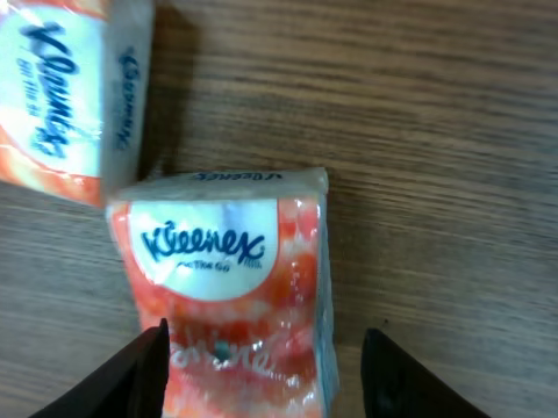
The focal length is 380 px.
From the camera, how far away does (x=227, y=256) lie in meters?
0.085

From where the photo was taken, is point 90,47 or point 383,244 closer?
point 90,47

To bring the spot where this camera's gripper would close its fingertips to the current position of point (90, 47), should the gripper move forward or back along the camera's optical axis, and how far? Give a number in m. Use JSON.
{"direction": "back", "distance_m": 0.020}

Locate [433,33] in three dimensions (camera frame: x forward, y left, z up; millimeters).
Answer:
(93, -38, 43)

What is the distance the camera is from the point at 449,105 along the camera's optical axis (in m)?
0.099

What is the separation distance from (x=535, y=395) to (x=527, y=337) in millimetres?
26

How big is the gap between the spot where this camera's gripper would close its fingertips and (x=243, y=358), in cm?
0.6

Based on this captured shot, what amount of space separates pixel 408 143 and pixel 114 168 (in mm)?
78

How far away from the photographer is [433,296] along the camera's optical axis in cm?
12.1

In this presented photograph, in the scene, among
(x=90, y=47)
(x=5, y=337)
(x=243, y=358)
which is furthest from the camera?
(x=5, y=337)

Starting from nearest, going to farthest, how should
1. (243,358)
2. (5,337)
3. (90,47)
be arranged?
(90,47)
(243,358)
(5,337)

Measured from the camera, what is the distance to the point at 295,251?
8.4cm

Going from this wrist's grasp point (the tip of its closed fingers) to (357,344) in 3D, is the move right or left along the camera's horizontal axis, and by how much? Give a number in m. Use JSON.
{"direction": "right", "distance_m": 0.031}

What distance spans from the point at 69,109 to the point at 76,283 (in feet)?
0.246

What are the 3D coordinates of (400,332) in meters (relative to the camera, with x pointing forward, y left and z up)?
(0.126, -0.040, -0.041)

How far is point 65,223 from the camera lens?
12.3 cm

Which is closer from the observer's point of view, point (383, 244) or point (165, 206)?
point (165, 206)

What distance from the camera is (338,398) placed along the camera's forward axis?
0.458ft

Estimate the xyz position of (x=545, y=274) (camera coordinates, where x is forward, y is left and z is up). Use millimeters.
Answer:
(115, -79, -20)

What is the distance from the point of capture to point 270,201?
81mm

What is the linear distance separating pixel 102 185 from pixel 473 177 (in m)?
0.098

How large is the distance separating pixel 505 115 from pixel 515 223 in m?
0.031

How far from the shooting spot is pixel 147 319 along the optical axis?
3.76 inches

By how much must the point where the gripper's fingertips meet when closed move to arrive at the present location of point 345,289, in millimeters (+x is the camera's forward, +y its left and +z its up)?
(27, -25, 9)

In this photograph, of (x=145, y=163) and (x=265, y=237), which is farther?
(x=145, y=163)

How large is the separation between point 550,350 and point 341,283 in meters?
0.071

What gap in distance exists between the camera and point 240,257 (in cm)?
8.5
